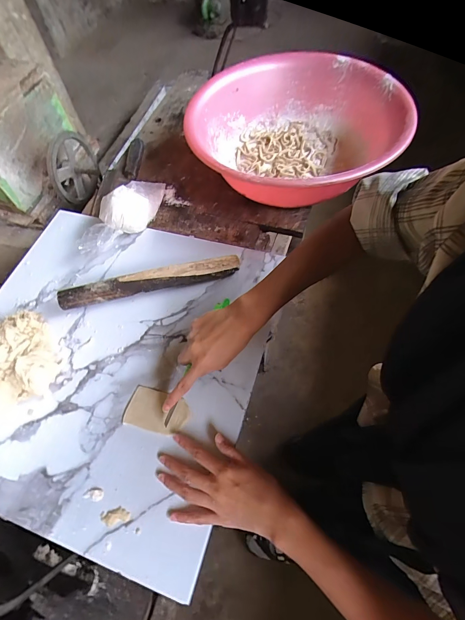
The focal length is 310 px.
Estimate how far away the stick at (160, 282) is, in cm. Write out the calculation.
Edges: (57, 301), (240, 263)
Physical size ≈ 32.1 cm
Size in pixels = √((240 - 57)² + (301 - 263)²) = 187 px
Depth = focal length · physical size / size in pixels = 310 · 32.1 / 187 = 53.2 cm
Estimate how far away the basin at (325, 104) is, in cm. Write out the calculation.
Edges: (183, 126), (417, 126)
Physical size ≈ 47.8 cm
Size in pixels = 417 - 183 = 234 px
Depth = focal length · physical size / size in pixels = 310 · 47.8 / 234 = 63.3 cm
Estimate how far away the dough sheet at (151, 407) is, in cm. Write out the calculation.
Edges: (127, 403), (187, 420)
Physical size ≈ 8.9 cm
Size in pixels = √((187 - 127)² + (420 - 403)²) = 62 px
Depth = focal length · physical size / size in pixels = 310 · 8.9 / 62 = 44.5 cm
